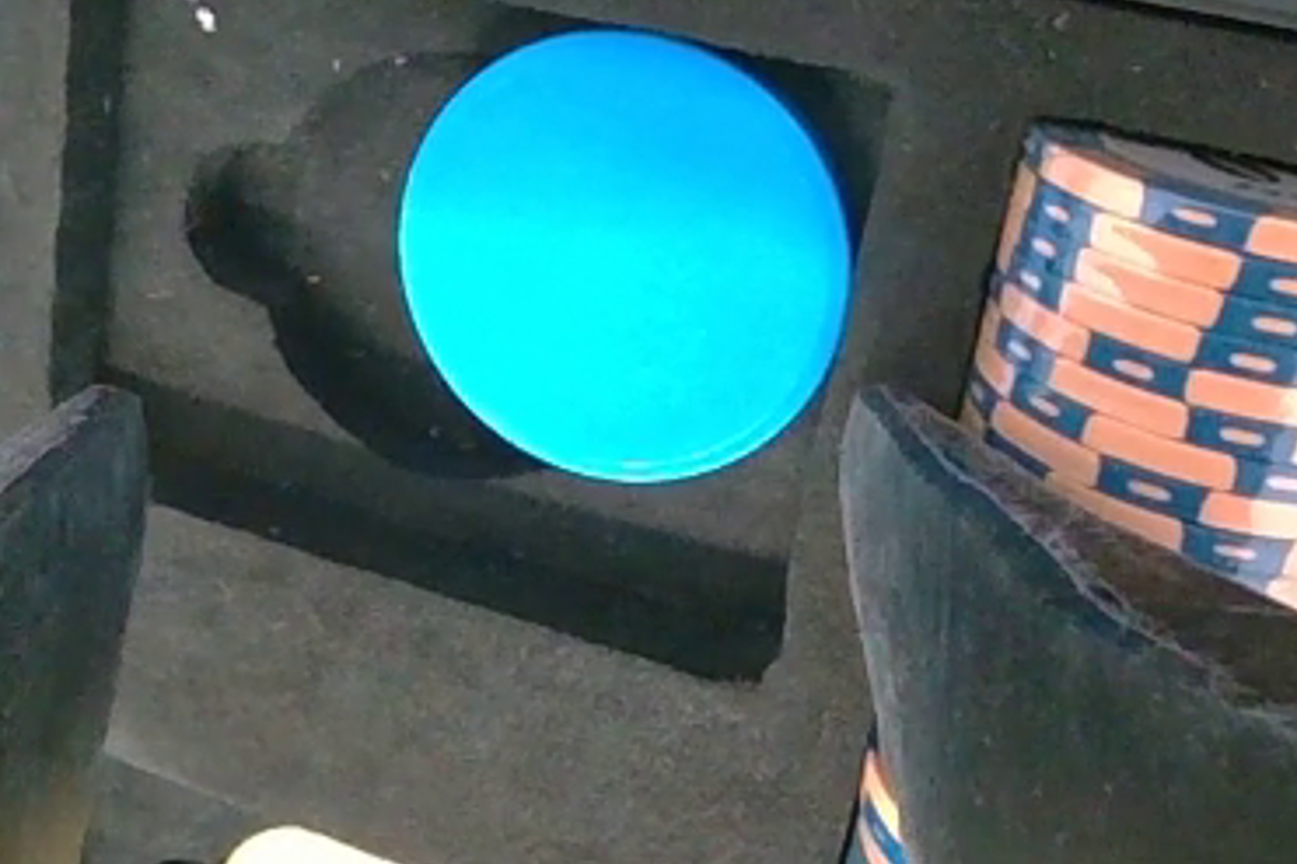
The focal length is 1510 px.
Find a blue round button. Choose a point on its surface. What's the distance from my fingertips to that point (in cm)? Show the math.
Where the fingertips would meet: at (492, 414), depth ≈ 14.9 cm
Blue round button: at (624, 215), depth ≈ 16.0 cm
Ahead = object depth - fingertip depth = 16.0 - 14.9 = 1.1 cm
Right of the fingertips ≈ 1.4 cm
Down from the fingertips ≈ -2.0 cm
Distance = √(ahead² + right² + down²) = √(1.1² + 1.4² + (-2.0)²) = 2.7 cm
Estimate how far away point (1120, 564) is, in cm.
9.7
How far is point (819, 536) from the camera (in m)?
0.15
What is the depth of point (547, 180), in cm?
16.2
